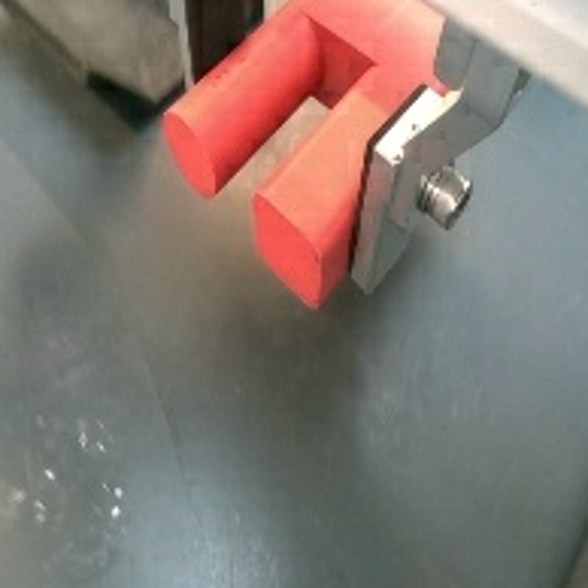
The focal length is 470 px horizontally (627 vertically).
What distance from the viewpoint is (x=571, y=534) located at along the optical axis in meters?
0.148

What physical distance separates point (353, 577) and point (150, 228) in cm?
12.4

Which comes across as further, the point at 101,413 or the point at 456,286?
the point at 456,286

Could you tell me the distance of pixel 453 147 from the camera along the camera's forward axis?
0.107 meters

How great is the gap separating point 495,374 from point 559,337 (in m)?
0.027

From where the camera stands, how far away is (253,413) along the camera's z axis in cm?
16.2

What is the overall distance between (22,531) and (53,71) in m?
0.174

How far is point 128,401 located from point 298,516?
0.065m

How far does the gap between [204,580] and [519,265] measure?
0.142 m

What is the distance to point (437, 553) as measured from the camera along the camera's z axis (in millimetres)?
146

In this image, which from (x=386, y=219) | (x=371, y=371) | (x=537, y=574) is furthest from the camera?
(x=371, y=371)

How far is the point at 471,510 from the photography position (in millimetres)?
151

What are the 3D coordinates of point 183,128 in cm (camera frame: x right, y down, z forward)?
(-3.3, -3.7, 13.8)

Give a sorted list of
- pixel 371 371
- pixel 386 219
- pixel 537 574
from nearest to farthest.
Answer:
pixel 386 219 < pixel 537 574 < pixel 371 371

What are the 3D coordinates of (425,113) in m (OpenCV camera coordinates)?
(0.030, -0.031, 0.109)

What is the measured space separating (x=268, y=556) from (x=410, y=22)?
0.133 meters

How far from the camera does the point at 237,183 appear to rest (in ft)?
0.667

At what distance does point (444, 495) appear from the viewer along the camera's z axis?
5.99 inches

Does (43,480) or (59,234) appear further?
(59,234)

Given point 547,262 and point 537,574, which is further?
point 547,262

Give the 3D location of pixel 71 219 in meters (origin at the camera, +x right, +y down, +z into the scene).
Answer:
(-0.095, -0.024, 0.195)

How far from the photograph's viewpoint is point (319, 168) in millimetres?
129

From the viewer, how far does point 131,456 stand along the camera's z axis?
0.156 m
